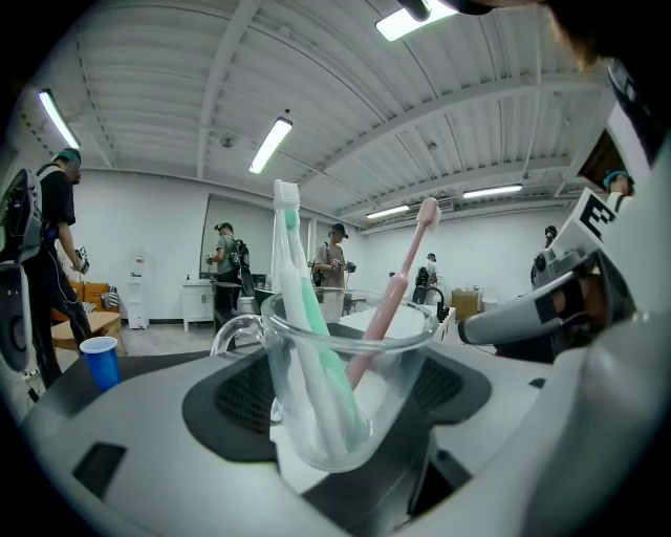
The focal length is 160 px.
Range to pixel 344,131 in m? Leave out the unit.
1.78
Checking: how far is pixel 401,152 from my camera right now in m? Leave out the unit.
2.11
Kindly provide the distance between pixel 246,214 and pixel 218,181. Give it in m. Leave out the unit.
0.93
